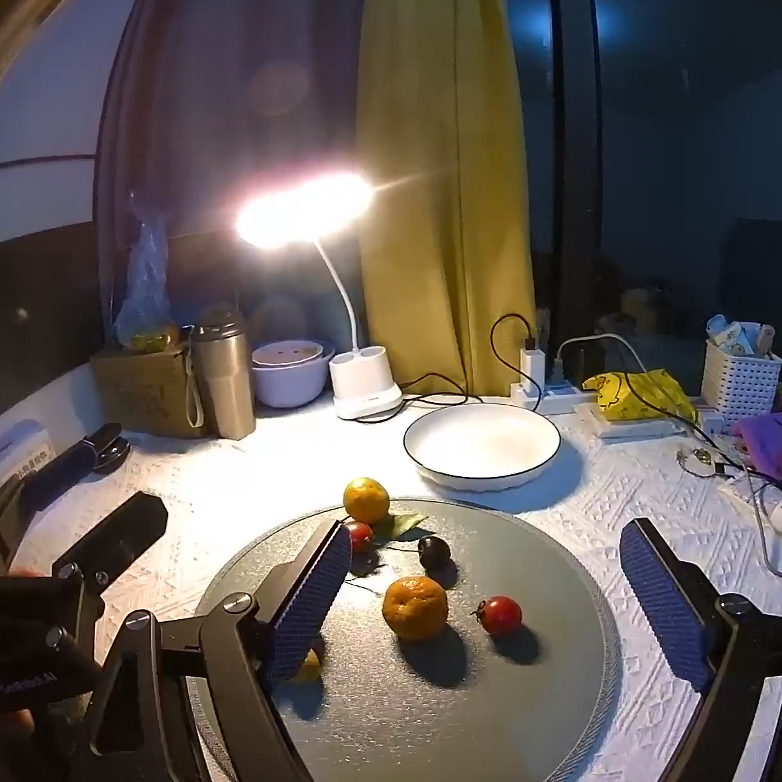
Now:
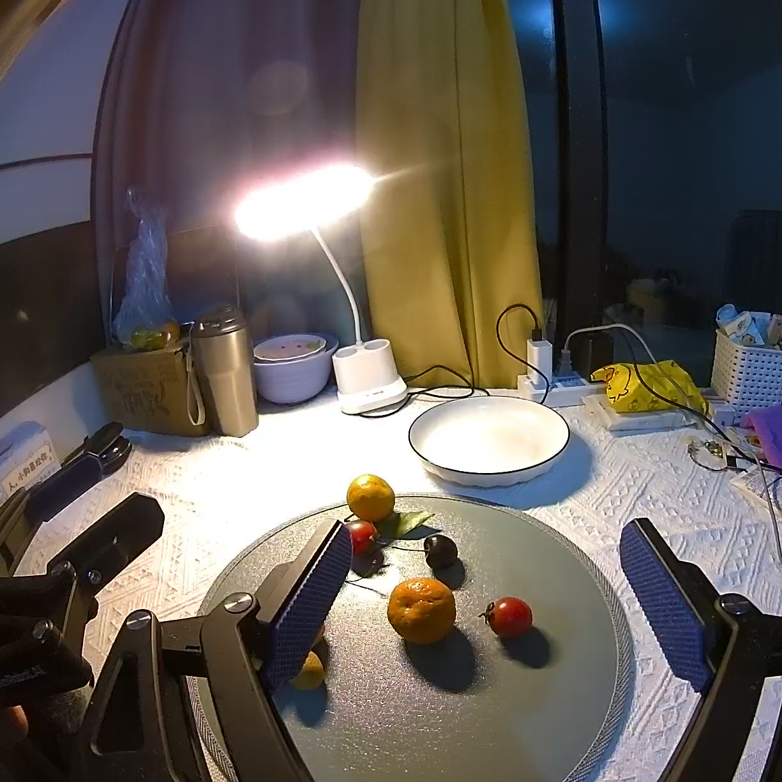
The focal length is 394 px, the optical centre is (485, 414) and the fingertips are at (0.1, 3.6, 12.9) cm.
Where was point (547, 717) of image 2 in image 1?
[536, 712]
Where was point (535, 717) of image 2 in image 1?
[525, 711]
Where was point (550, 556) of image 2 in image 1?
[540, 558]
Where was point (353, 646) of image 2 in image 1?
[349, 642]
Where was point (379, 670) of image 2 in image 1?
[374, 666]
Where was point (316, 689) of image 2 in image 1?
[313, 684]
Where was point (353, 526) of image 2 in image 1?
[350, 527]
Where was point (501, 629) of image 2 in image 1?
[492, 627]
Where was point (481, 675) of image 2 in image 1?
[472, 671]
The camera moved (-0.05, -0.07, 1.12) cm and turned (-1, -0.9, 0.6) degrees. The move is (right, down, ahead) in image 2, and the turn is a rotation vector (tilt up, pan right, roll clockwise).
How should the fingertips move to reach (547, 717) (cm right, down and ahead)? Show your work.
Match in image 1: (536, 712)
Lens distortion: too large to triangulate
Estimated depth: about 17.5 cm
Right of the camera: about 3.6 cm
Down from the camera: about 17.5 cm
From the fingertips = (right, down, depth) - fingertips = (3.6, 17.5, 17.5) - (0.1, 3.6, 12.9) = (3.5, 13.9, 4.6) cm
Would closing now pinch that exact spot? no
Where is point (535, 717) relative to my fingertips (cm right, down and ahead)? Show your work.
Match in image 1: (525, 711)
Lens distortion: too large to triangulate
Estimated depth: about 17.7 cm
Right of the camera: about 2.9 cm
Down from the camera: about 17.5 cm
From the fingertips = (right, down, depth) - fingertips = (2.9, 17.5, 17.7) - (0.1, 3.6, 12.9) = (2.8, 13.9, 4.8) cm
Would closing now pinch that exact spot? no
